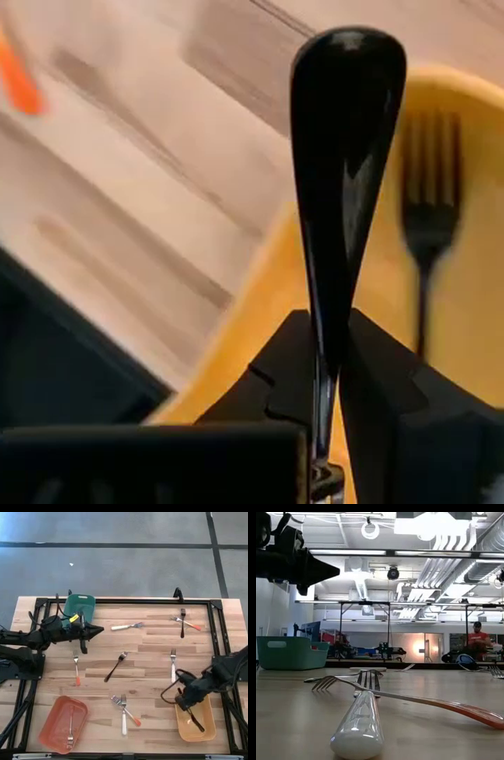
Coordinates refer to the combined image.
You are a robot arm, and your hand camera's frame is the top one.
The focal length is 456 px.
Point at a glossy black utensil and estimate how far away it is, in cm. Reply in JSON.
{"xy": [346, 156], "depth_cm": 7.0}
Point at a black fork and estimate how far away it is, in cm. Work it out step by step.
Pixel: (429, 182)
Endpoints: (403, 233), (455, 234)
Span in pixels = √((455 − 403)² + (234 − 233)²) = 52 px
Physical span ≈ 1.9 cm
Distance = focal length × physical span / span in pixels = 456 × 1.9 / 52 = 16.7 cm
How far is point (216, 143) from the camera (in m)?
0.21
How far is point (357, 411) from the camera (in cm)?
7.6
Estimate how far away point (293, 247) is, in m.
0.21
